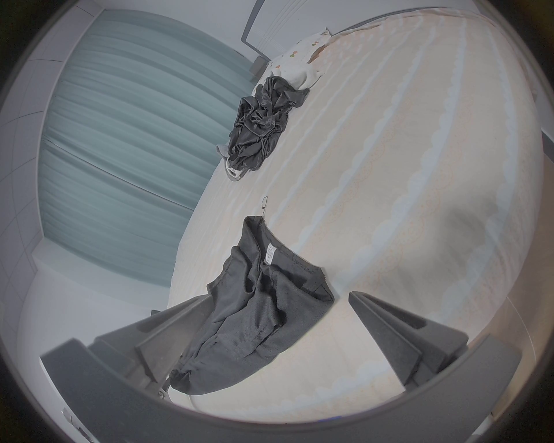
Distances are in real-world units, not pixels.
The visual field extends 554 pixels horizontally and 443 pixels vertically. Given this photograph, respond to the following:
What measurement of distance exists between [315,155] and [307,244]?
0.15 m

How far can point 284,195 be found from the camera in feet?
0.83

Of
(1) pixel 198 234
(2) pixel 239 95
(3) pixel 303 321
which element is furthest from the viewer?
(2) pixel 239 95

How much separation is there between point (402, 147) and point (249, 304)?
0.27 metres

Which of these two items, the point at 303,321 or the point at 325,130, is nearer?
the point at 303,321

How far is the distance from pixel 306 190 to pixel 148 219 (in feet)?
6.68

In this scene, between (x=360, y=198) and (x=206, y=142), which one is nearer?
(x=360, y=198)

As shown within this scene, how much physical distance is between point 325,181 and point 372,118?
11.5 cm

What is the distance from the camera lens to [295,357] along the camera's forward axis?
0.412 feet

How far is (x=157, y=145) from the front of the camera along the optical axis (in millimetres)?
1139

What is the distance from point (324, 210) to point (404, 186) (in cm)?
9.1

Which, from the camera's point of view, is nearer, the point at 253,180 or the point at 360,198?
the point at 360,198

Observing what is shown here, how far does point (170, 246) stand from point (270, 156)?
2.08 m

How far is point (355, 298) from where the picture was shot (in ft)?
0.26

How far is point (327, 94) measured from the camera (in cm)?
26.7

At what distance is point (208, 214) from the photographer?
2.242 ft

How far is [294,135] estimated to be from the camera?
1.008 feet

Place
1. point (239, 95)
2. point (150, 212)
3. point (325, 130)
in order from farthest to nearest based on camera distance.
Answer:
point (150, 212) → point (239, 95) → point (325, 130)

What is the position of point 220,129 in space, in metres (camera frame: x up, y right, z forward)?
(0.931, -0.563, 1.305)

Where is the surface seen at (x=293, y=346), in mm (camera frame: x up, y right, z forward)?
(-136, 18, 134)

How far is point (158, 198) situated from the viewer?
1415 mm

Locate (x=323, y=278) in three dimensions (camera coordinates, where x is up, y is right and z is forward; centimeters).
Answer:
(-5.6, 4.6, 14.0)

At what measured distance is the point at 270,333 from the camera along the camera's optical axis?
6.06 inches
